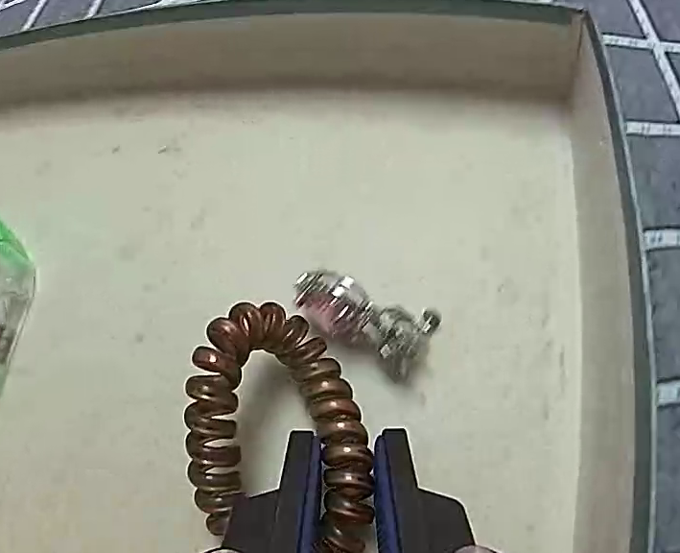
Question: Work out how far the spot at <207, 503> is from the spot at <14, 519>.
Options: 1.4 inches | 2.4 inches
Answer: 2.4 inches

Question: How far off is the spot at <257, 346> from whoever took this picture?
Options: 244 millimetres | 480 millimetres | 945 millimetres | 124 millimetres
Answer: 124 millimetres

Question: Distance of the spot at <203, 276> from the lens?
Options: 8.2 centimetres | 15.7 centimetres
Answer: 15.7 centimetres

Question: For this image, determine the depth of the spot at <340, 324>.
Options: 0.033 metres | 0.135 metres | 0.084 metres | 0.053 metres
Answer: 0.135 metres

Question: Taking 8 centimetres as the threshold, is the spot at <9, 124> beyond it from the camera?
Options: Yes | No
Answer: Yes

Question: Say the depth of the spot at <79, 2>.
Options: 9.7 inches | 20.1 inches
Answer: 9.7 inches

